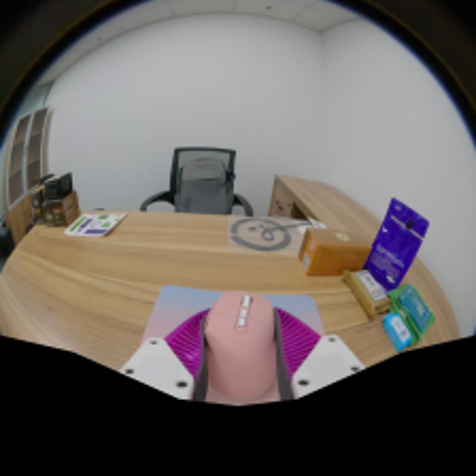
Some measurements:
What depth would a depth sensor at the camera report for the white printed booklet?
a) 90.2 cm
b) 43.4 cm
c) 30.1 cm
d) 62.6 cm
b) 43.4 cm
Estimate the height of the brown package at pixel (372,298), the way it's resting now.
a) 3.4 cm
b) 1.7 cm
a) 3.4 cm
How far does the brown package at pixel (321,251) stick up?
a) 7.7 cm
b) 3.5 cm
a) 7.7 cm
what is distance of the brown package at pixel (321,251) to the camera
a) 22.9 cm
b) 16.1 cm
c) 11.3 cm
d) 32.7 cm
d) 32.7 cm
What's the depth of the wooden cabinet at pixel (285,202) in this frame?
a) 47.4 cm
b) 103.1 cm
b) 103.1 cm
